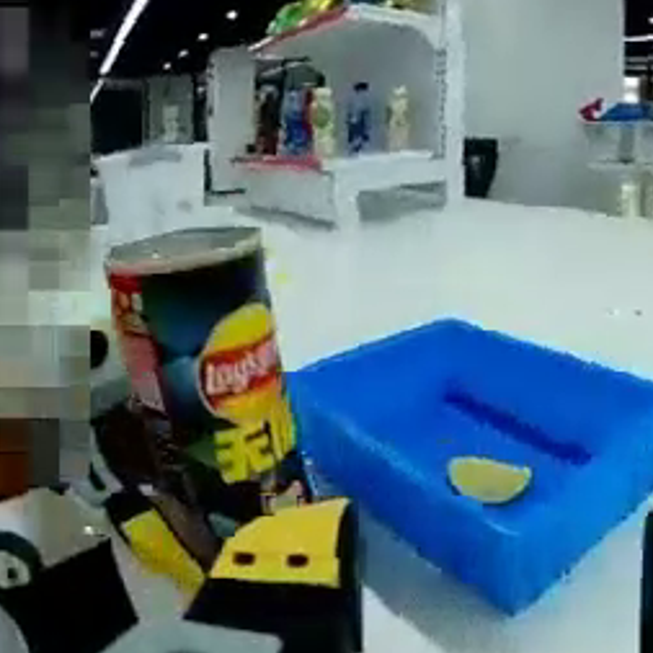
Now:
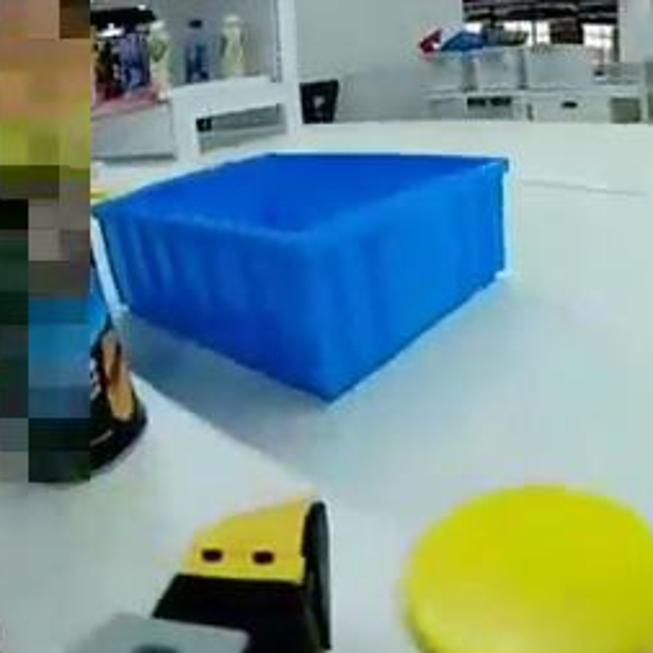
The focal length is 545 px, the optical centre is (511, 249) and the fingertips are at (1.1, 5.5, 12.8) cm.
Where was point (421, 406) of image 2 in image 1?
[583, 628]
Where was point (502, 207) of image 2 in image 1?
out of view
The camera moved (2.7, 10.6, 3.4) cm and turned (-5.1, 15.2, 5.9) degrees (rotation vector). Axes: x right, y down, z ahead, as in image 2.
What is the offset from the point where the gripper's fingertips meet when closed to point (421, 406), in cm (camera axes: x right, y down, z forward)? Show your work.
Same point in image 1: (583, 628)
Lens distortion: too large to triangulate
Estimated depth ≈ 20.9 cm
Right of the camera ≈ -3.6 cm
Down from the camera ≈ 6.3 cm
From the fingertips = (right, down, depth) - fingertips = (-3.6, 6.3, 20.9) - (1.1, 5.5, 12.8) = (-4.7, 0.8, 8.1) cm
Would closing now pinch that exact spot? no
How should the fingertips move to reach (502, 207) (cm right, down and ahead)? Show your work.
Same point in image 1: out of view, so can't triangulate
Estimated depth ≈ 30.9 cm
Right of the camera = (x - centre x) · depth / focal length = (502 - 511) · 30.9 / 545 = -0.5 cm
Down from the camera = (y - centre y) · depth / focal length = (207 - 249) · 30.9 / 545 = -2.4 cm
From the fingertips = (right, down, depth) - fingertips = (-0.5, -2.4, 30.9) - (1.1, 5.5, 12.8) = (-1.6, -7.9, 18.1) cm
Would closing now pinch that exact spot? no
